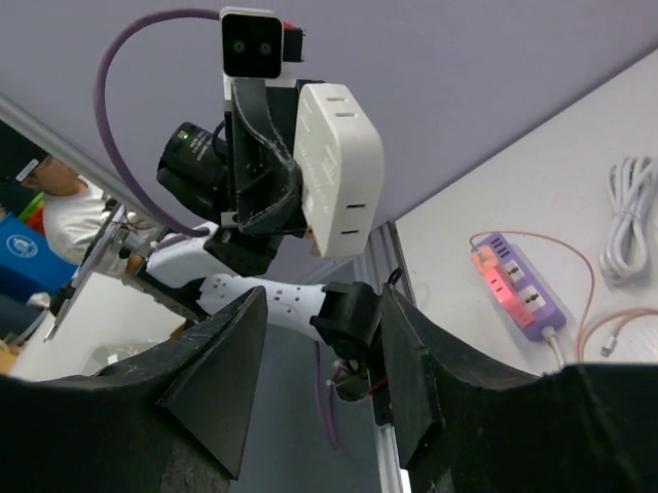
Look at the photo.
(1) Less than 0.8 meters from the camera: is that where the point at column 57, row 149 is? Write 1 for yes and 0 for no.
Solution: 1
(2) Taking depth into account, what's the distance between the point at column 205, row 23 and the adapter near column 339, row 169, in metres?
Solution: 0.534 meters
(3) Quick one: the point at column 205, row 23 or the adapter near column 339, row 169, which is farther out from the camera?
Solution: The point at column 205, row 23
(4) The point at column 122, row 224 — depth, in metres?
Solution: 0.868 meters
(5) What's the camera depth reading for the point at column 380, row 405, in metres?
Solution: 0.545 meters
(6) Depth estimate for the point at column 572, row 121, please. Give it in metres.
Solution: 0.644 meters
